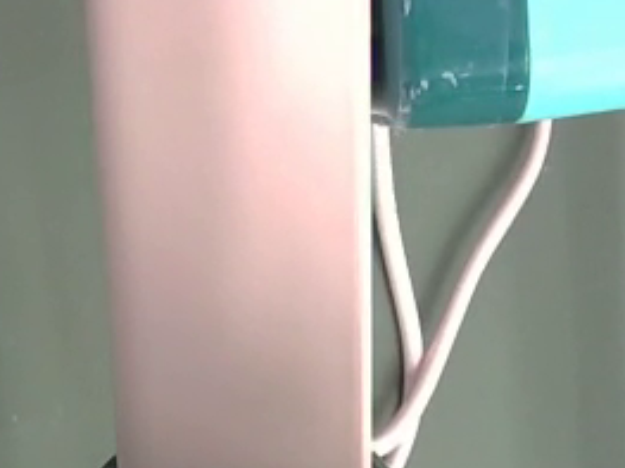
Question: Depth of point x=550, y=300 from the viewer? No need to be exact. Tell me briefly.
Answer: Seen from the camera, point x=550, y=300 lies at a depth of 42 centimeters.

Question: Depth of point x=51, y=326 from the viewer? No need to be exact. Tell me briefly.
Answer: Seen from the camera, point x=51, y=326 lies at a depth of 22 centimeters.

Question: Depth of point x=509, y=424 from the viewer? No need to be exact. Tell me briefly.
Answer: Seen from the camera, point x=509, y=424 lies at a depth of 39 centimeters.

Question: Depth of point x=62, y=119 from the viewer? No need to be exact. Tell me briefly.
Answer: Seen from the camera, point x=62, y=119 lies at a depth of 23 centimeters.

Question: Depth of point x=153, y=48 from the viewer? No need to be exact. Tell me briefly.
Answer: Seen from the camera, point x=153, y=48 lies at a depth of 9 centimeters.

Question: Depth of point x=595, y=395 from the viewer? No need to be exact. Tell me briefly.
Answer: Seen from the camera, point x=595, y=395 lies at a depth of 46 centimeters.

